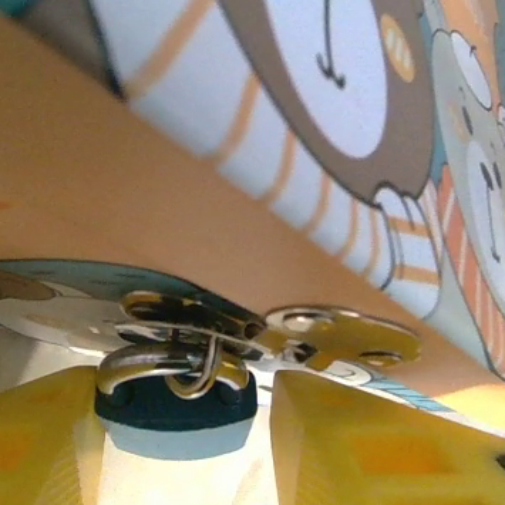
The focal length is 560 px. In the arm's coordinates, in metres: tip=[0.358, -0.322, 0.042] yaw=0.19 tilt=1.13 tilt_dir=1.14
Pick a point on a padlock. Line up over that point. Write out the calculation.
Padlock: at (172, 427)
Where the gripper would land: (188, 396)
Error right in the image ≈ -0.008 m
Error up in the image ≈ -0.005 m
Image right, in the arm's axes = (cos(yaw), sin(yaw)) = (cos(0.19), sin(0.19)) = (0.982, 0.189)
Image up, in the arm's axes = (-sin(yaw), cos(yaw)) = (-0.189, 0.982)
Move = error right × image right + error up × image up = -0.008 × (0.982, 0.189) + (-0.005) × (-0.189, 0.982) = (-0.007, -0.006) m
Goal = tip + move = (0.358, -0.322) + (-0.007, -0.006) = (0.351, -0.328) m
Distance to move = √((-0.007)² + (-0.006)²) = 0.009 m
Lined up to begin with (within 0.02 m)? 0.009 < 0.02, so yes
